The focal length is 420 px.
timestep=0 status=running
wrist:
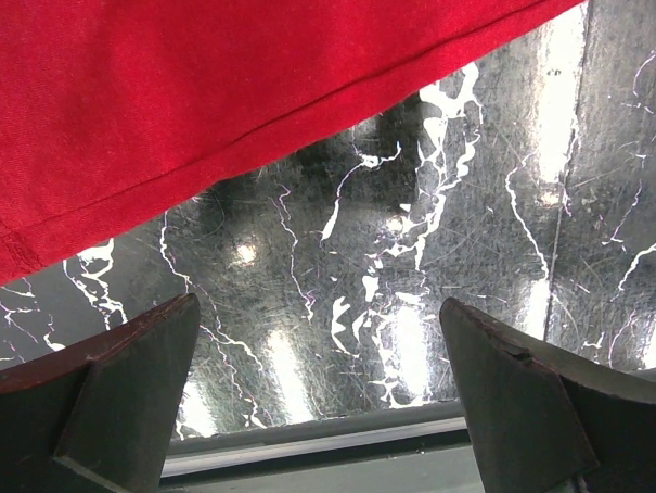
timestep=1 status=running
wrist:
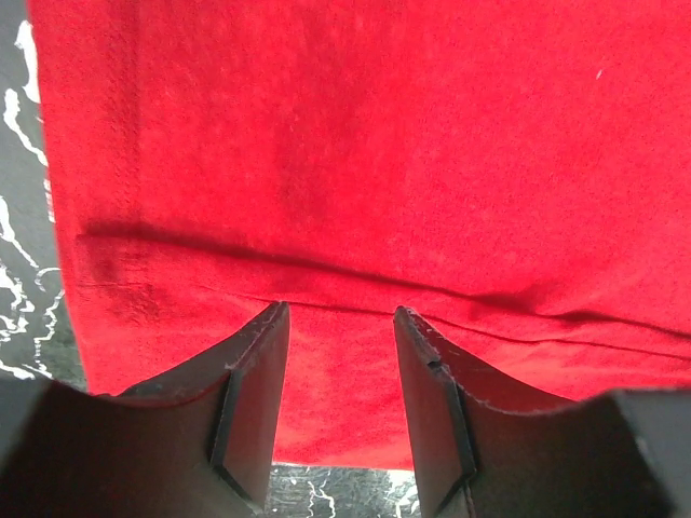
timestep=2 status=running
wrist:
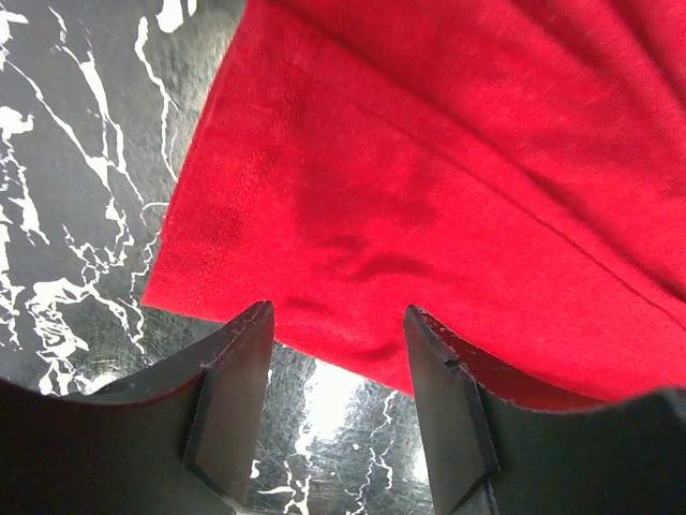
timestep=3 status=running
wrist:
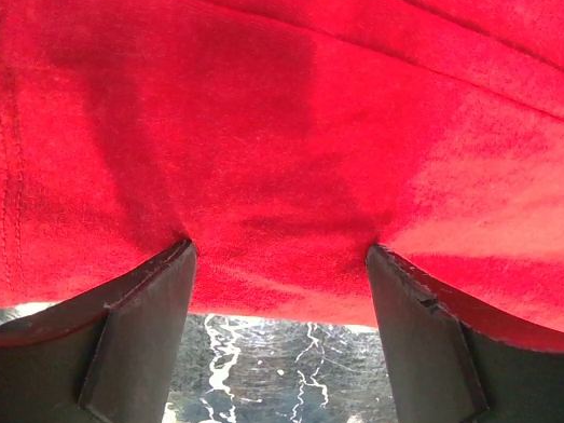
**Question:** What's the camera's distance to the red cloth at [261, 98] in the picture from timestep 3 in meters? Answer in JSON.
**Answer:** {"result_m": 0.119}

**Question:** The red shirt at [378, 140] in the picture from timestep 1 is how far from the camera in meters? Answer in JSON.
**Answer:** {"result_m": 0.154}

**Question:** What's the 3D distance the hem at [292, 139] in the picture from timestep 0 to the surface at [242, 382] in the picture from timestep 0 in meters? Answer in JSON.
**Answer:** {"result_m": 0.136}

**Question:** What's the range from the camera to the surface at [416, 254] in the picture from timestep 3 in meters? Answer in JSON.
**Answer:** {"result_m": 0.152}

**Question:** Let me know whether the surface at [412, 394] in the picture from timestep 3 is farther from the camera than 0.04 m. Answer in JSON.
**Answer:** {"result": true}

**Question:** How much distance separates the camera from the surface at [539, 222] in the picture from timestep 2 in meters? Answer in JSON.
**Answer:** {"result_m": 0.165}

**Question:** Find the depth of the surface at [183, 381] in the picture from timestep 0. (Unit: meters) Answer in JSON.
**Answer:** {"result_m": 0.133}

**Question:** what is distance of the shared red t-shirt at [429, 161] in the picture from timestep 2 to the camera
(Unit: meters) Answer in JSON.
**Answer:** {"result_m": 0.157}

